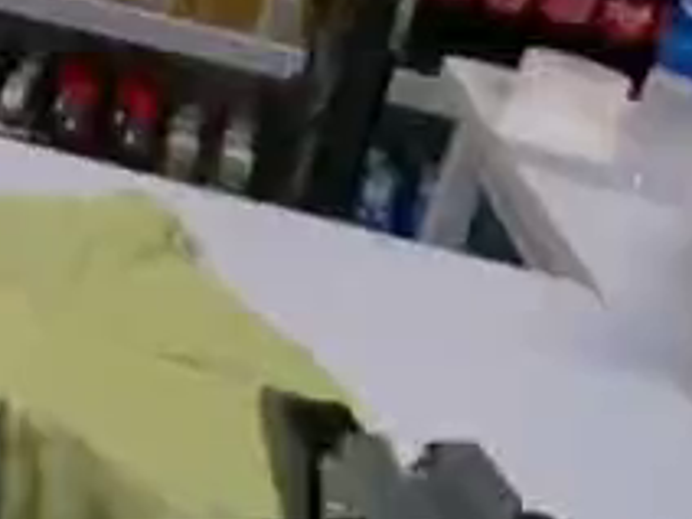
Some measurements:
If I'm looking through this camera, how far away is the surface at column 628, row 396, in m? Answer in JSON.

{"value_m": 0.524}

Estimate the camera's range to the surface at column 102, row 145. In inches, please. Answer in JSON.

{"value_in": 51.8}

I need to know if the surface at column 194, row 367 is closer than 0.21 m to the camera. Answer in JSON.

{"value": false}

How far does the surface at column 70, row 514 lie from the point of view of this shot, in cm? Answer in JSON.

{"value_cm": 30.9}

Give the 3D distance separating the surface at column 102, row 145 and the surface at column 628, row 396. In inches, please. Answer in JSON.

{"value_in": 36.2}

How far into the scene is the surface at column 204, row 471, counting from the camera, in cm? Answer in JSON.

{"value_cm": 35.6}

